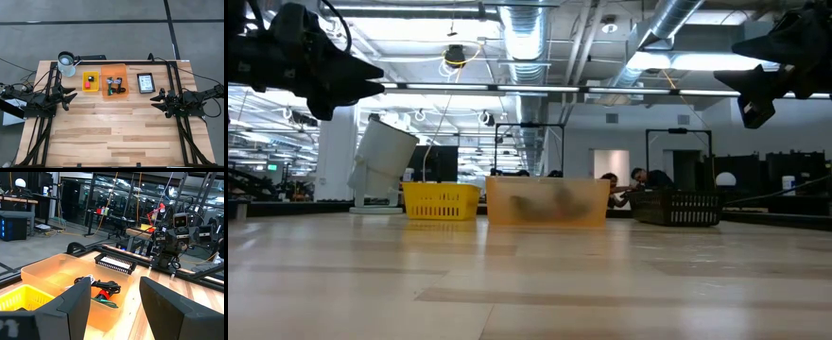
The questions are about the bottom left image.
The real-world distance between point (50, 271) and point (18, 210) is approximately 3.34 meters.
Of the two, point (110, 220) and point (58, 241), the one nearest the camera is point (58, 241).
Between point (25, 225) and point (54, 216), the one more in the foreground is point (25, 225).
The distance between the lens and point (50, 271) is 0.46 meters.
